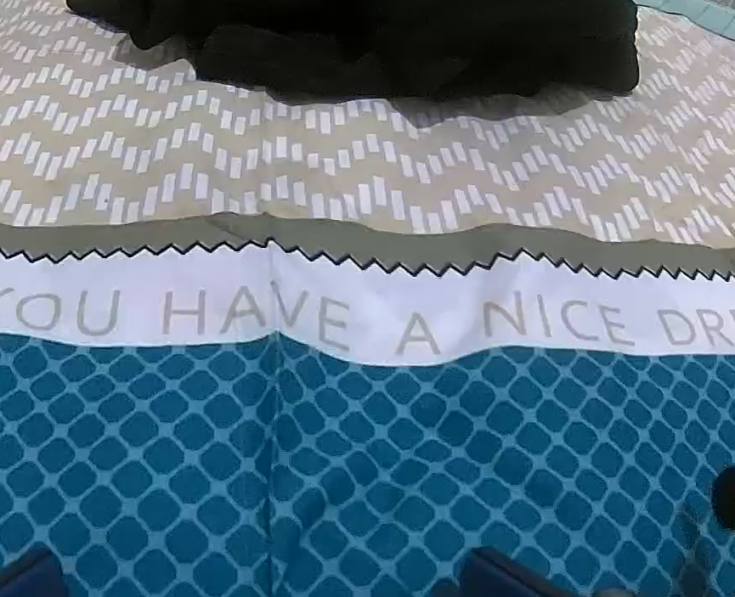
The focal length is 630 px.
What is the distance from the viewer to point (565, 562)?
0.530 feet

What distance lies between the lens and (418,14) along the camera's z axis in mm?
287

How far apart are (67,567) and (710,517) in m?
0.198

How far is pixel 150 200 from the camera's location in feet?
0.792

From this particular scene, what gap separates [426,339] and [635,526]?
9.5cm

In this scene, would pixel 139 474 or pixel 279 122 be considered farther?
pixel 279 122

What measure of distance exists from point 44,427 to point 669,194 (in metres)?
0.290

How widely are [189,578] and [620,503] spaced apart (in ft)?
0.423

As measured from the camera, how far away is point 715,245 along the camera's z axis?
10.56 inches

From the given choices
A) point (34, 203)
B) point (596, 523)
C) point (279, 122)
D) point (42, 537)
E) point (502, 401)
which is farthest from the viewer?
point (279, 122)

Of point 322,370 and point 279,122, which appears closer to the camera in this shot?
point 322,370

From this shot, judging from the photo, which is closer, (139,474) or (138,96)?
(139,474)

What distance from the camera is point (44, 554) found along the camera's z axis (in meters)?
0.115

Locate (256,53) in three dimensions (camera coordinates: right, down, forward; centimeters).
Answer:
(-5.2, -12.7, 30.3)

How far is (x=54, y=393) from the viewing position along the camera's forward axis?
0.177 m

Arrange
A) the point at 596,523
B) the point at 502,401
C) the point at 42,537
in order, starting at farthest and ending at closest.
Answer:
the point at 502,401 → the point at 596,523 → the point at 42,537

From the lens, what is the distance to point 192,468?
6.58 inches

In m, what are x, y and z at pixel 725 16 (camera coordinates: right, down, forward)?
(0.352, -0.285, 0.498)

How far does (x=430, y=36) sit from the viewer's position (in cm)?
28.8

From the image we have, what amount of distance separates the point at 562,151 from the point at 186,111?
0.182m

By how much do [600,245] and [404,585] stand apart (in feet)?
0.554

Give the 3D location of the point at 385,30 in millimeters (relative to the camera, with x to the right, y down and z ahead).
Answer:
(13, -134, 296)

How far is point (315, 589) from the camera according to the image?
0.151m
